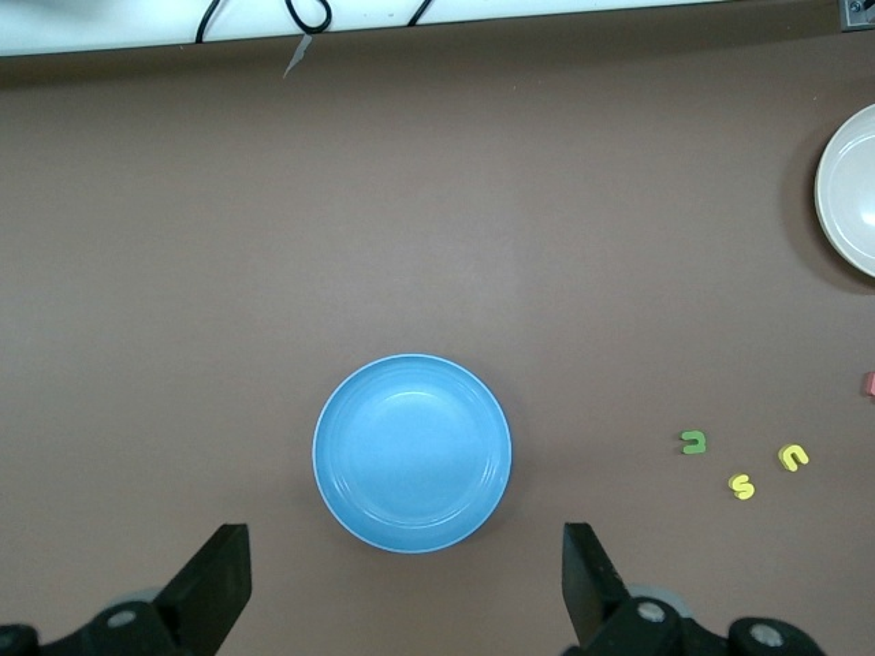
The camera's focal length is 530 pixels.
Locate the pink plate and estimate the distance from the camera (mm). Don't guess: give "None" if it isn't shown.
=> None
Locate the blue plate and estimate the distance from the camera (mm). Don't guess: give "None" if it isn't shown.
=> x=413, y=454, 547 mm
